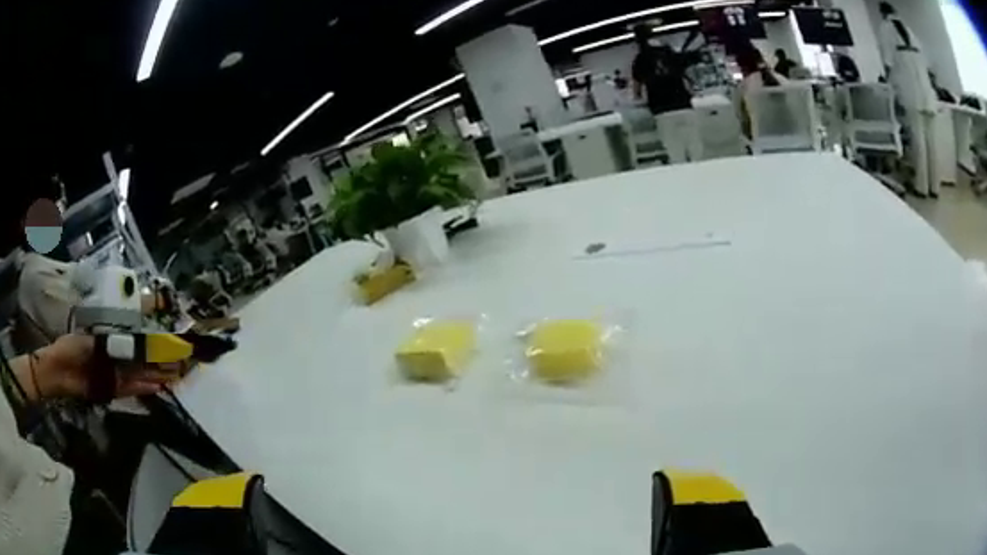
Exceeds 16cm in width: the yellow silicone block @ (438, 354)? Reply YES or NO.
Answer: NO.
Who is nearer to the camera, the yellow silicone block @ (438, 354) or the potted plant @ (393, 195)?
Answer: The yellow silicone block.
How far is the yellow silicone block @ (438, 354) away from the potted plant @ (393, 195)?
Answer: 42.2cm.
